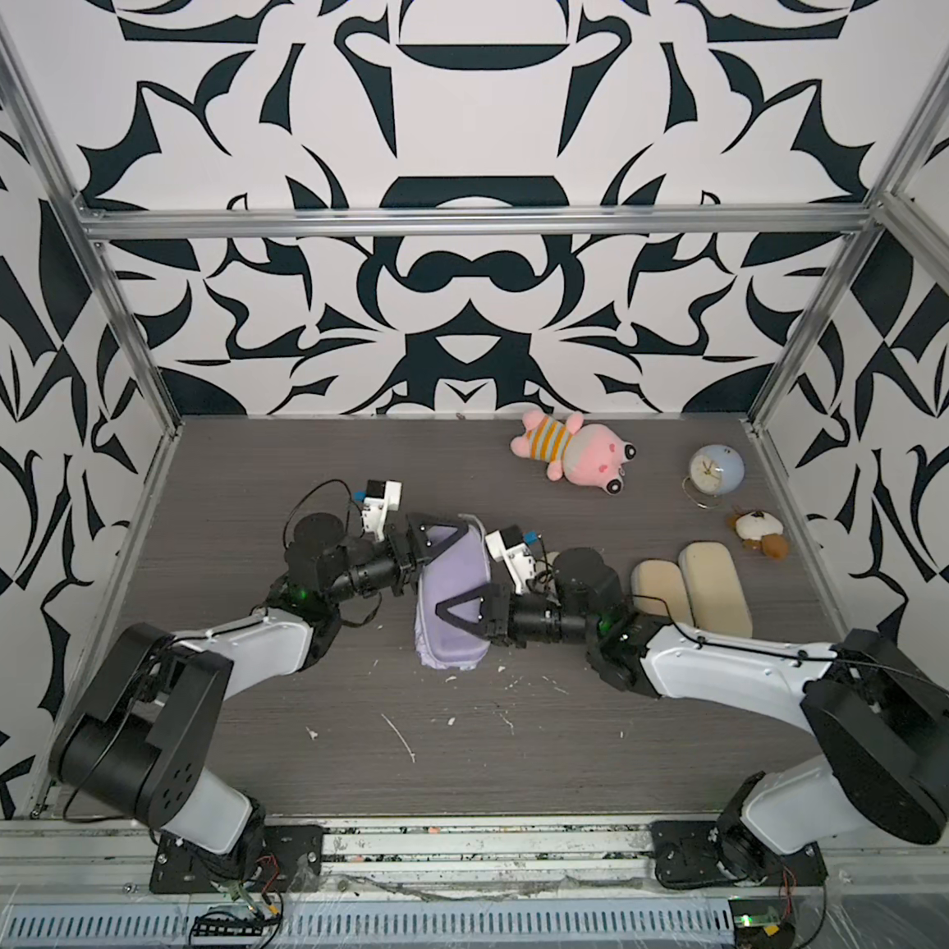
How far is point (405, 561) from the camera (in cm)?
73.3
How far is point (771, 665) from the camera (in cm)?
52.1
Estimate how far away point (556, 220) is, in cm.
95.5
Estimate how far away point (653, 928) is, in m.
0.713
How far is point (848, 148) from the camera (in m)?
0.887
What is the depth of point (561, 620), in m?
0.713
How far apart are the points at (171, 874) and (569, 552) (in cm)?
60.5
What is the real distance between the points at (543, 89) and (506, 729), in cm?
86.1
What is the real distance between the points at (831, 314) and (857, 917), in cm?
87.6
